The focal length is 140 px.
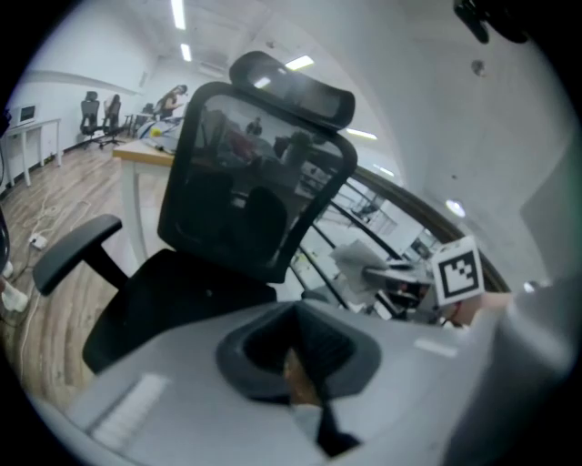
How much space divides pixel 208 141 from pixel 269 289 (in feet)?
1.703

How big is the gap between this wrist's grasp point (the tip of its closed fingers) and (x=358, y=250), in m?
0.176

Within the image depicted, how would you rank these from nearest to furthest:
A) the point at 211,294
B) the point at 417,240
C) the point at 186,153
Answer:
1. the point at 186,153
2. the point at 211,294
3. the point at 417,240

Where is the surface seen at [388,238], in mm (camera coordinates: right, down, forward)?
(3183, 131, 3942)

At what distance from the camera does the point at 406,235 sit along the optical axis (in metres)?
3.637

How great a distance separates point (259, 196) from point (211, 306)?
350 mm

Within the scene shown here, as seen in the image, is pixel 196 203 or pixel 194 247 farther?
pixel 194 247

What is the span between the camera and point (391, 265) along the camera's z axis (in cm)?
23.2

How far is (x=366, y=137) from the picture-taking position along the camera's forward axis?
3323 mm

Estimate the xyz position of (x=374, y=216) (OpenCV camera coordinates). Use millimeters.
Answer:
(2387, -520, 3598)

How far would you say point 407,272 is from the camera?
0.609 ft

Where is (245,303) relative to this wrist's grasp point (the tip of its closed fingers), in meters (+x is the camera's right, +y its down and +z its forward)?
(-0.158, 0.175, 0.297)

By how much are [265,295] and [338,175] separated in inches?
18.47

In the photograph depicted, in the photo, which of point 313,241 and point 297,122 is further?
point 313,241

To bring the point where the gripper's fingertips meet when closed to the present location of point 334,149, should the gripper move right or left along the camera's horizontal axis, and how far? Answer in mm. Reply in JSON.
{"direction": "right", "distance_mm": 113}

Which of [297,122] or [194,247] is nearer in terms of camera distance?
[297,122]

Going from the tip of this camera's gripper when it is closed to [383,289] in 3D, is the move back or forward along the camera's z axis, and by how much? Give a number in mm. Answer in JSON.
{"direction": "forward", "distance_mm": 94}

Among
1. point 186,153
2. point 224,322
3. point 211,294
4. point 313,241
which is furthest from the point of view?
point 313,241

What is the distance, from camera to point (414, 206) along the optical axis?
404 millimetres

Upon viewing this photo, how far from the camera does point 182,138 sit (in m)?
0.267

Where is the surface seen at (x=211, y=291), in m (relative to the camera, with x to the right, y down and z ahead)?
(-0.254, 0.182, 0.376)

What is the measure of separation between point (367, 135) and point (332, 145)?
4.453 m

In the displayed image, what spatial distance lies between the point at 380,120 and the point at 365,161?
9.618 ft

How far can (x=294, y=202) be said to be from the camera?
378 millimetres

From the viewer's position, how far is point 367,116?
8.065ft

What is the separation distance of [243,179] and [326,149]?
24.6 cm

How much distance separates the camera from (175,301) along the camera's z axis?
285 millimetres
